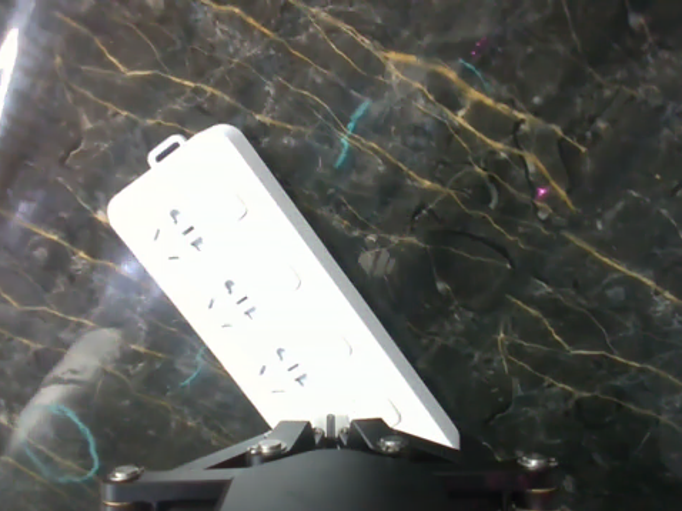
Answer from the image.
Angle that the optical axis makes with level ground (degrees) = 71
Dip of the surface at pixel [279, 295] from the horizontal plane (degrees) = 3
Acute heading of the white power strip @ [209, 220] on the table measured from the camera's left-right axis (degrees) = 55
